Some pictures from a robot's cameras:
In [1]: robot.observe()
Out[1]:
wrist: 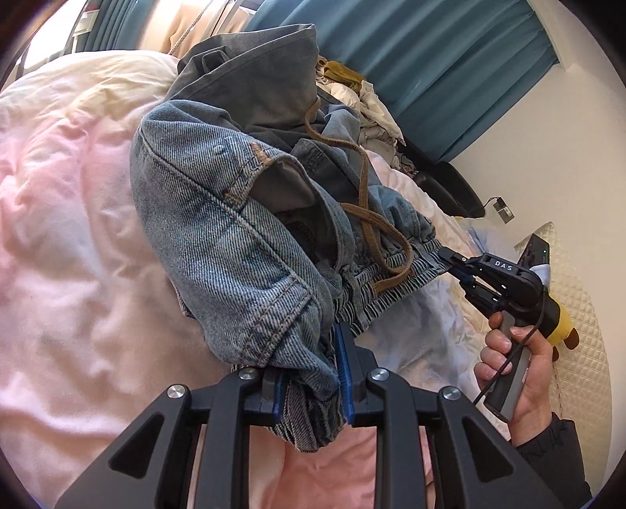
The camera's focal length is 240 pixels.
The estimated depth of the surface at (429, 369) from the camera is 26 cm.
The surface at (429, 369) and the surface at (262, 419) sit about 27 cm from each other.
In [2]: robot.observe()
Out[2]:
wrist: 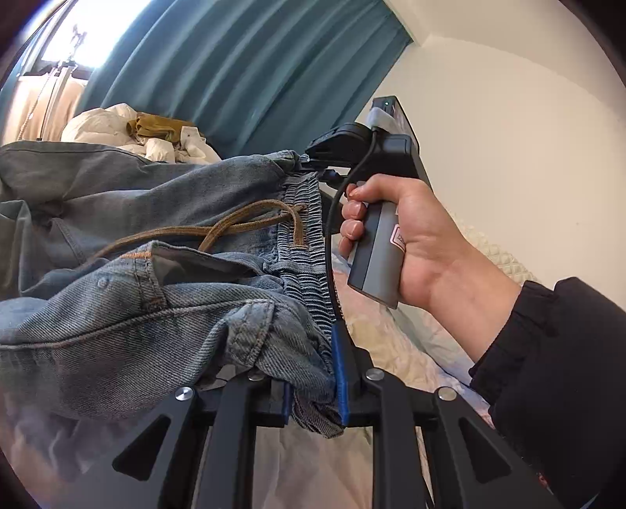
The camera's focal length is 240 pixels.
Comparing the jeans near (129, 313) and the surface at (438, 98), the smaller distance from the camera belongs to the jeans near (129, 313).
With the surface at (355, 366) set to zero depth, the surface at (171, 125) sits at 64 cm.
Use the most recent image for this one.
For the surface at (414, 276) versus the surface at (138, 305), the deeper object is the surface at (414, 276).
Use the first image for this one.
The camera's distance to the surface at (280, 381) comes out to 8 cm.
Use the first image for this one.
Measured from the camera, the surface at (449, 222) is 64 cm away.
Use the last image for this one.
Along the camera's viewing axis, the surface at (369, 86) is 144 cm out.
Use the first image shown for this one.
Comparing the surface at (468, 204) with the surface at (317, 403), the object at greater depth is the surface at (468, 204).
